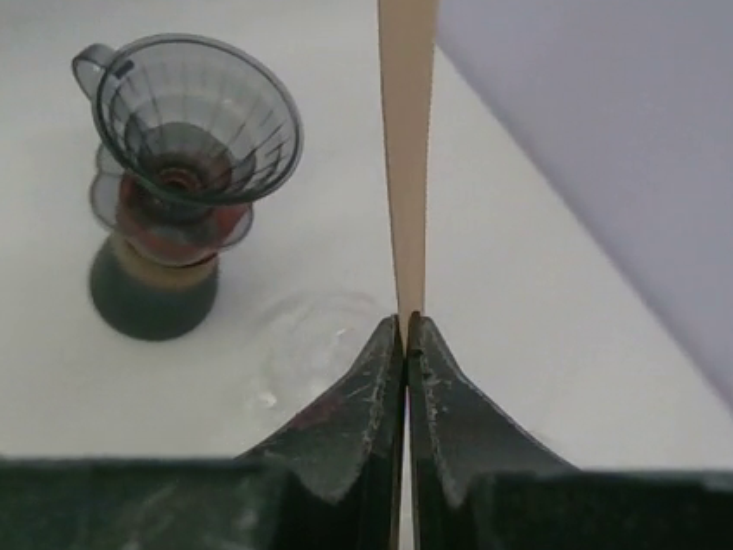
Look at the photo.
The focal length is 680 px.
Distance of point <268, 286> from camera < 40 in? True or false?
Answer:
true
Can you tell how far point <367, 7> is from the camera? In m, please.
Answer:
roughly 0.760 m
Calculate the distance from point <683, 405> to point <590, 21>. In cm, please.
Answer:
roughly 39.9 cm
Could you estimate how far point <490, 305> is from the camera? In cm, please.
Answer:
roughly 63.6 cm
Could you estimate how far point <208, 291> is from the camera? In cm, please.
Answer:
roughly 50.1 cm
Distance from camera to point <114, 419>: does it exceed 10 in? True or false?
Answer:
true
